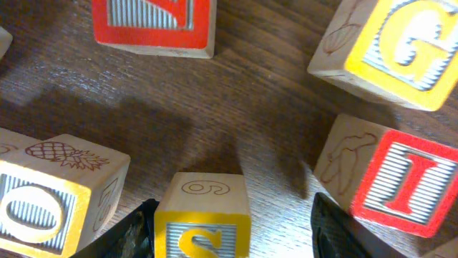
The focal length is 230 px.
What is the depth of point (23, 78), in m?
0.097
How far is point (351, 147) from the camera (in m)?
0.080
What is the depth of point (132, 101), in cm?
10.0
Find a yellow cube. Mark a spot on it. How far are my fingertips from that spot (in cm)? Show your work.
Where the fingertips would meet: pixel (226, 212), depth ~ 9.5 cm
Yellow cube: pixel (202, 219), depth ~ 7.1 cm
Ahead = object depth - fingertip depth = 7.1 - 9.5 = -2.4 cm
Right of the fingertips ~ -0.7 cm
Down from the fingertips ~ -0.6 cm
Distance = sqrt(ahead**2 + right**2 + down**2) = sqrt((-2.4)**2 + (-0.7)**2 + (-0.6)**2) = 2.6 cm
